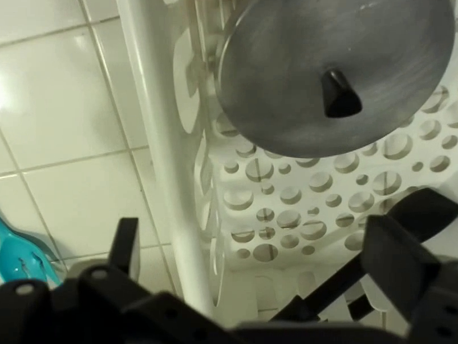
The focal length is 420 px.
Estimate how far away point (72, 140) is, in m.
0.388
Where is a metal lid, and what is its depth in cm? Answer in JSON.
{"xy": [336, 47], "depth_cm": 26.7}
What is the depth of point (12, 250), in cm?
45.0
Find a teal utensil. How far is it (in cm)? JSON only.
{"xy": [24, 264], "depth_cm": 46.3}
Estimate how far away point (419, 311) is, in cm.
9.2
